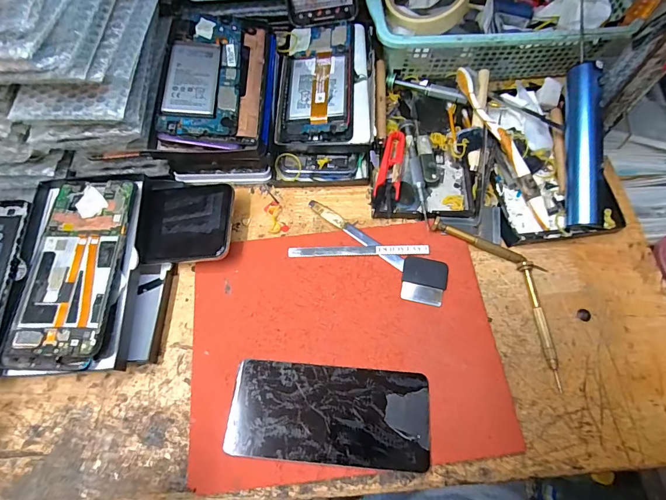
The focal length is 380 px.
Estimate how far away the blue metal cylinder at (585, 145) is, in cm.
35.3
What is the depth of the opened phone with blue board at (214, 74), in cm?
37.1
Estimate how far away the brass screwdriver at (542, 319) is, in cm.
32.3
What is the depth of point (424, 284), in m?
0.337
